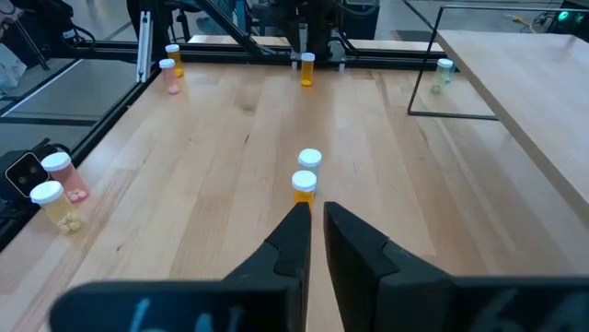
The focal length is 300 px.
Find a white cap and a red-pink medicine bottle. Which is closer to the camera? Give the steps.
White cap: at (46, 193), depth: about 29.8 cm
Red-pink medicine bottle: at (56, 162), depth: about 33.4 cm
Depths: 29.8 < 33.4
Closer to the camera: white cap
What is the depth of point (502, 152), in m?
0.460
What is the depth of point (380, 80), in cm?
64.5
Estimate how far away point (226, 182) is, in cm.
39.9
